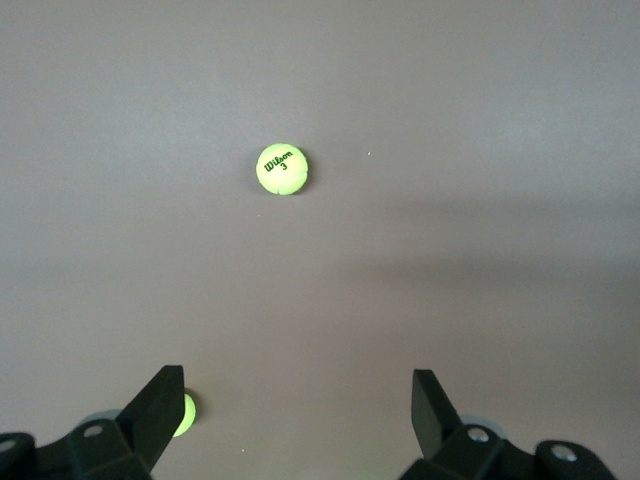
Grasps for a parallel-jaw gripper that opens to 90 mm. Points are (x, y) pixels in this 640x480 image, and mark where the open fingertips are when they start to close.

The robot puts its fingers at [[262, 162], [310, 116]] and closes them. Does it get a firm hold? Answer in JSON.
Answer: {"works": false, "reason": "finger_hits_object"}

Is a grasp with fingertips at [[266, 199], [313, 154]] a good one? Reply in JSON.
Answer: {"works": true}

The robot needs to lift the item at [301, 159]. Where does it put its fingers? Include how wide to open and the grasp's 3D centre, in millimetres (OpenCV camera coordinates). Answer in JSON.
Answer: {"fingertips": [[280, 137], [286, 201]], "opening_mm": 87, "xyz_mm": [-54, -101, 527]}

